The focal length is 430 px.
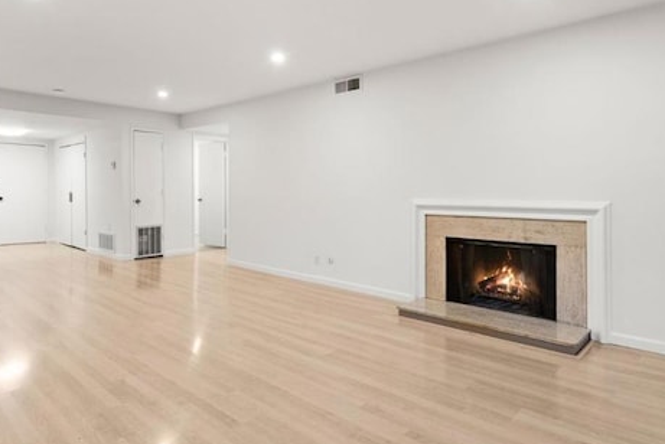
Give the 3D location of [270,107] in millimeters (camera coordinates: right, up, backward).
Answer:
(-934, 1708, -6239)

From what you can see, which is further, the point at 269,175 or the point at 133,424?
the point at 269,175

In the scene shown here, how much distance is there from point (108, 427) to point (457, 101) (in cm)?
401

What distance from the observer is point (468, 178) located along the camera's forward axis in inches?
175

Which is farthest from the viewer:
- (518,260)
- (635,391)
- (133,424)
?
(518,260)

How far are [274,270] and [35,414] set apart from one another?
411 centimetres

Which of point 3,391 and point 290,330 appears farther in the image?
point 290,330

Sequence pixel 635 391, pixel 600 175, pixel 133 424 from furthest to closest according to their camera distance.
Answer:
pixel 600 175 > pixel 635 391 > pixel 133 424

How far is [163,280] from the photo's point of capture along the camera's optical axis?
576 cm

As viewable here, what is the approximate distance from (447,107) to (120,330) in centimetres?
381

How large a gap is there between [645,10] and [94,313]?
5464 millimetres

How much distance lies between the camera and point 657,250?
356 centimetres

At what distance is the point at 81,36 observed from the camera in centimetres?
367

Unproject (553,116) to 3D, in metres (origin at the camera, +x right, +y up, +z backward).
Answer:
(1.89, 0.93, -3.91)

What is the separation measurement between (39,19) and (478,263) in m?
4.62

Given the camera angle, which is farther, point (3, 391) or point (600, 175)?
point (600, 175)

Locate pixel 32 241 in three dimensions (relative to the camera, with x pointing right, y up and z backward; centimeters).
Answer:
(-693, -45, -933)

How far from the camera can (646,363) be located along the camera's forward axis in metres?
3.39

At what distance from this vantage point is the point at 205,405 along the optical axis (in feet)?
8.14

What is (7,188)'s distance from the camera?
889 cm

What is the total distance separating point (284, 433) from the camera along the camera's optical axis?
225cm

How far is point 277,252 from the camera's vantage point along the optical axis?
6.26 meters

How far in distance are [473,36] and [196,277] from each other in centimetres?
454
